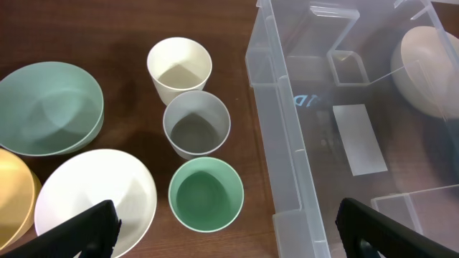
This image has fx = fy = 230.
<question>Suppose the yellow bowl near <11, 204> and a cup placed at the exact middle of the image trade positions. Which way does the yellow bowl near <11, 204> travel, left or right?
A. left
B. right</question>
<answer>B</answer>
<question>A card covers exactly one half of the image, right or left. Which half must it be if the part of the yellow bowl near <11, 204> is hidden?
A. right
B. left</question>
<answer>B</answer>
